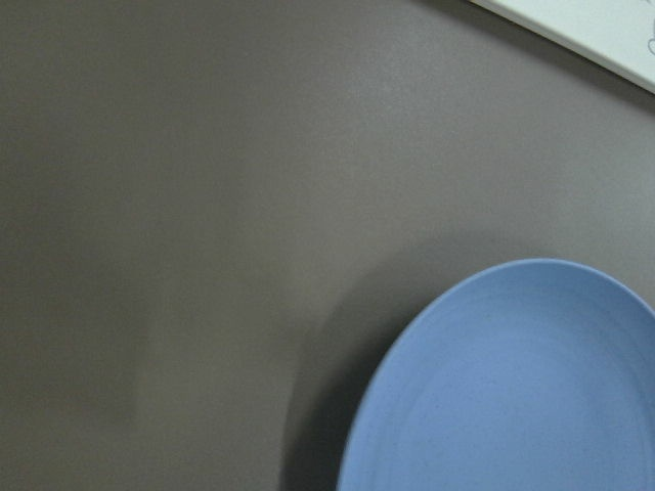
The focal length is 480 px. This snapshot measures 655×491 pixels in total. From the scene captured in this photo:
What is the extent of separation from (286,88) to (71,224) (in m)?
0.111

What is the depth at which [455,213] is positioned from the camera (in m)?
0.249

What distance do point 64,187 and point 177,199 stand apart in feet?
0.138

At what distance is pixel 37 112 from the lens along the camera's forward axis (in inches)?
7.28

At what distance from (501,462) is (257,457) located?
12.4 centimetres

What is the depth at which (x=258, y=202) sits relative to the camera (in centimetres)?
21.2

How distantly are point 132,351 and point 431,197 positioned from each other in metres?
0.157

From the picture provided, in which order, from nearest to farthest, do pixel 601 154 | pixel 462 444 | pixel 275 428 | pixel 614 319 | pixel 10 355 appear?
pixel 10 355, pixel 275 428, pixel 462 444, pixel 614 319, pixel 601 154

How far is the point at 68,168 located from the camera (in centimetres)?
18.6

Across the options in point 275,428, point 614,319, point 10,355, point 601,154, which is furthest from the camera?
point 601,154

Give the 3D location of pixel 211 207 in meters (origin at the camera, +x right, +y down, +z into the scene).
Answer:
(-0.050, -0.018, 0.204)

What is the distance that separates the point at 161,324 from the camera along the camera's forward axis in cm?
19.1

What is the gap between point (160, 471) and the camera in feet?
0.604

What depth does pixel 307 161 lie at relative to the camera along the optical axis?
0.732 feet

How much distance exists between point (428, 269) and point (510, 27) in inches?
6.22

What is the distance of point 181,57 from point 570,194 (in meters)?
0.225

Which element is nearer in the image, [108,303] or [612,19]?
[108,303]

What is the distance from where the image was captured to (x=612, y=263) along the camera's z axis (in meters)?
0.286

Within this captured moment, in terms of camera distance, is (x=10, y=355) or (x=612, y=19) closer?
(x=10, y=355)

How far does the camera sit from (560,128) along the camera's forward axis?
0.285 m

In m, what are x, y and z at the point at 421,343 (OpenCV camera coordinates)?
(0.042, 0.043, 0.215)

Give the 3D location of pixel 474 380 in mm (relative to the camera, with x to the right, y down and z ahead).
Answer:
(73, 65, 236)

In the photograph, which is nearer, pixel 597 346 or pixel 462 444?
pixel 462 444
